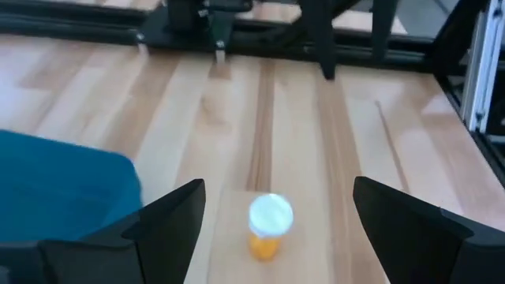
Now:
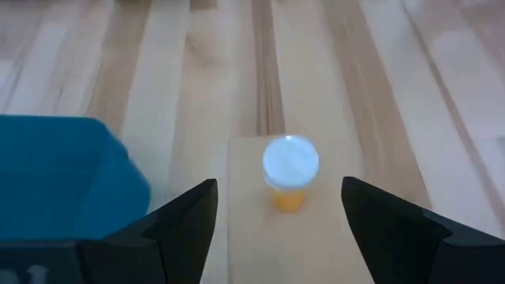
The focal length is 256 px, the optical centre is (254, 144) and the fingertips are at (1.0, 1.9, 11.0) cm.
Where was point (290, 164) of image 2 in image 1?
[271, 216]
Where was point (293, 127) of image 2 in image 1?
[278, 189]
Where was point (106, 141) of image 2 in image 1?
[127, 176]
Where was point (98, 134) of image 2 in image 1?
[121, 169]
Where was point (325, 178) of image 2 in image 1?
[297, 234]
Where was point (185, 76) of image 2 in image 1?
[194, 129]
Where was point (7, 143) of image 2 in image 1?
[37, 164]
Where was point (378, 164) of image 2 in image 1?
[344, 229]
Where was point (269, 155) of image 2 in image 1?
[254, 207]
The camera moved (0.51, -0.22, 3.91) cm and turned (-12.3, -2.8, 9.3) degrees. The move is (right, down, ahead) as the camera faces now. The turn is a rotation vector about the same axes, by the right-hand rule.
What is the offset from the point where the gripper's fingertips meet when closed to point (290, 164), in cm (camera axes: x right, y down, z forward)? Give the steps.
Same point in image 1: (271, 216)
Lens distortion: small
Corrected for the turn = (271, 216) rotated by (12.3, 2.8, -9.3) degrees = (290, 155)
Shift in y = 155 - 164 = -9 px, too small to triangulate
Depth: about 12.0 cm
Right of the camera = (x - centre x) * depth / focal length = (290 - 254) * 12.0 / 256 = 1.7 cm
Down from the camera = (y - centre y) * depth / focal length = (164 - 144) * 12.0 / 256 = 0.9 cm
From the fingertips = (right, down, depth) - fingertips = (1.7, 0.9, 12.0) - (1.0, 1.9, 11.0) = (0.7, -1.0, 1.0) cm
Is that point where the fingertips would close? maybe
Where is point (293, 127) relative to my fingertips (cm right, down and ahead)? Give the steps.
Same point in image 1: (278, 189)
Lens distortion: small
Corrected for the turn = (278, 189) rotated by (12.3, 2.8, -9.3) degrees = (293, 128)
Shift in y = 128 - 127 = 1 px, too small to triangulate
Depth: about 19.9 cm
Right of the camera = (x - centre x) * depth / focal length = (293 - 254) * 19.9 / 256 = 3.0 cm
Down from the camera = (y - centre y) * depth / focal length = (127 - 144) * 19.9 / 256 = -1.3 cm
From the fingertips = (right, down, depth) - fingertips = (3.0, -1.3, 19.9) - (1.0, 1.9, 11.0) = (2.0, -3.2, 8.9) cm
Is that point where the fingertips would close? no
